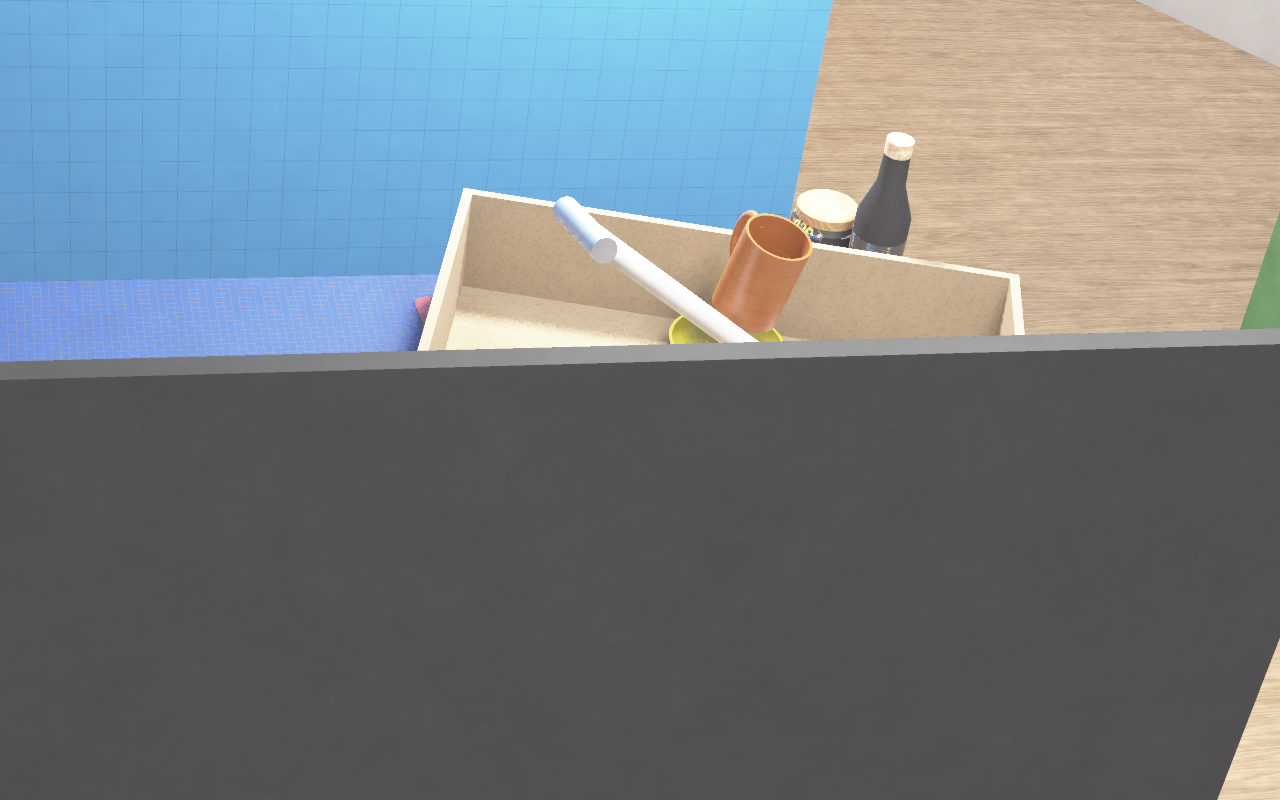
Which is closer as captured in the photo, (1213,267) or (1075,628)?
(1075,628)

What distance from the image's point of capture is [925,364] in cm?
165.8

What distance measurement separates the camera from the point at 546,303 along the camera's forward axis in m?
2.56

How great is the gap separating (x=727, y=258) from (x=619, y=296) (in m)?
0.13

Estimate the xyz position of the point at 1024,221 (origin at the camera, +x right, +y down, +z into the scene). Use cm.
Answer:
(76.7, -35.6, 468.6)

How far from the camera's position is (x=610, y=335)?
252.5cm

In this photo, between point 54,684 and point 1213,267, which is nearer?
point 54,684

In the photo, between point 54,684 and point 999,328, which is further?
point 999,328

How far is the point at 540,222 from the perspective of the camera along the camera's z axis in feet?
8.24

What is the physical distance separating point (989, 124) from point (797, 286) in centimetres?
257.9

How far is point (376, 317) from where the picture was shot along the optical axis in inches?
98.49

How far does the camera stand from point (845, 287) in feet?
8.29

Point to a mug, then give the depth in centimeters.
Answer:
(761,270), 236.6 centimeters

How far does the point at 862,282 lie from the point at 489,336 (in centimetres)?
40.4

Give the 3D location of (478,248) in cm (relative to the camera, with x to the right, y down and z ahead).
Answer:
(-17.4, -16.3, 253.5)

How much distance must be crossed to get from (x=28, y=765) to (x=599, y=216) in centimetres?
101.2

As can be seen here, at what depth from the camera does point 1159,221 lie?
4.76m

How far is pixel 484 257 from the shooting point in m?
2.54
